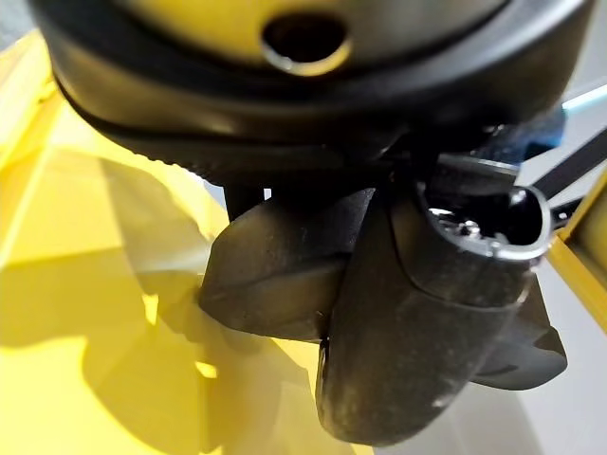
Q1. Would pixel (441, 352) be farther from the viewpoint than pixel (89, 310)?
1) No
2) Yes
A1. 1

Q2. Is pixel (461, 58) more than 3 centimetres from where the picture was taken?
1) No
2) Yes
A2. 2

Q3. Where along the depth axis is pixel (54, 288), counting from the camera?
1) 8.4 centimetres
2) 13.3 centimetres
3) 21.0 centimetres
4) 5.3 centimetres
A3. 1

Q4. So is pixel (548, 330) further from the camera than 3.4 centimetres, would you say?
1) No
2) Yes
A4. 2

Q5. Could you estimate how far pixel (355, 311) is from the camera?
1) 6.5 centimetres
2) 4.4 centimetres
3) 9.7 centimetres
A5. 1

Q6. how far pixel (441, 352) from pixel (89, 310)
1) 10.1 centimetres
2) 38.6 centimetres
3) 75.4 centimetres
4) 19.8 centimetres
A6. 1

Q7. Along the viewing direction, how far away is pixel (327, 393)?
1) 7.8 centimetres
2) 23.9 centimetres
3) 13.7 centimetres
4) 41.9 centimetres
A7. 1

Q8. How far does pixel (327, 393) sit from pixel (355, 311)?
1) 1.6 centimetres
2) 2.9 centimetres
A8. 2

